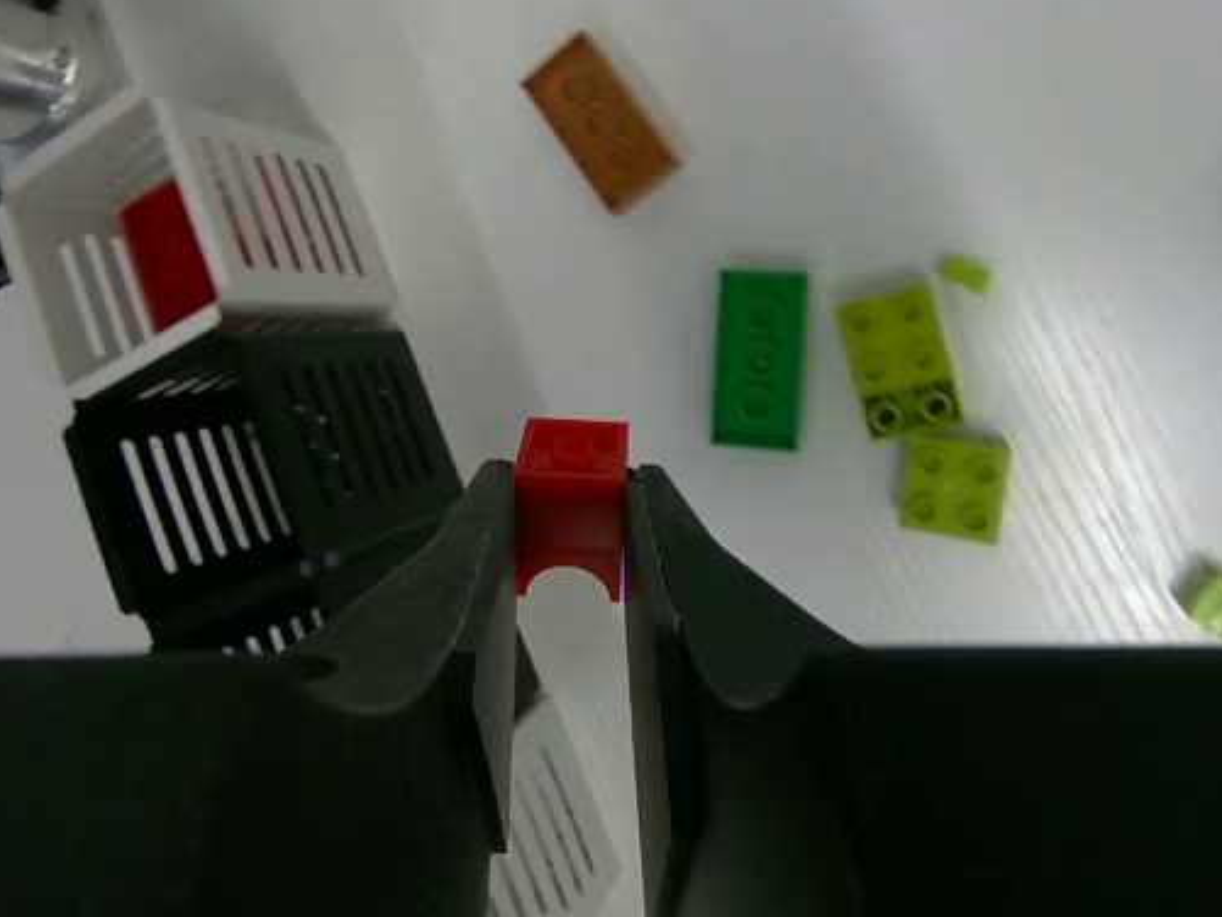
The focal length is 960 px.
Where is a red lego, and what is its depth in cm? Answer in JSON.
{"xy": [574, 469], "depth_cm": 14.0}
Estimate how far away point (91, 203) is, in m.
0.366
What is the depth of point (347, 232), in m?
0.385
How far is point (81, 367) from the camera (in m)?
0.336
